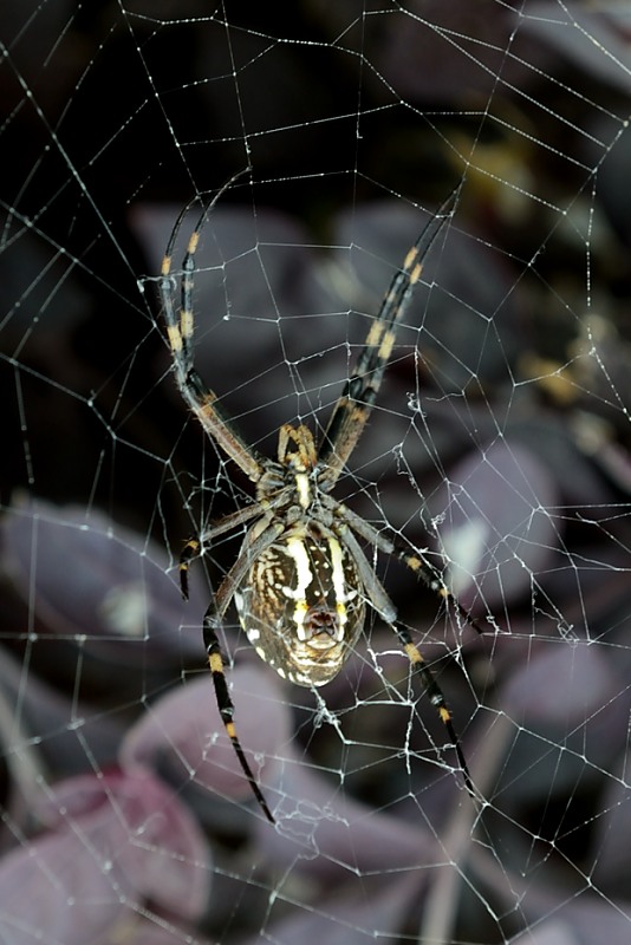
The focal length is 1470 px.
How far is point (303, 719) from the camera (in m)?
0.136
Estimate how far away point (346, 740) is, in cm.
13.9
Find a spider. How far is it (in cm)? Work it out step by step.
Position in the image: (301, 514)
Opposite edges: (221, 193), (273, 821)
Size in the image = √((273 − 221)² + (821 − 193)²) = 630 px
True size ≈ 6.0 cm
Depth = focal length × true size / size in the image = 1470 × 6.0 / 630 = 14.0 cm
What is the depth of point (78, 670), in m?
0.141
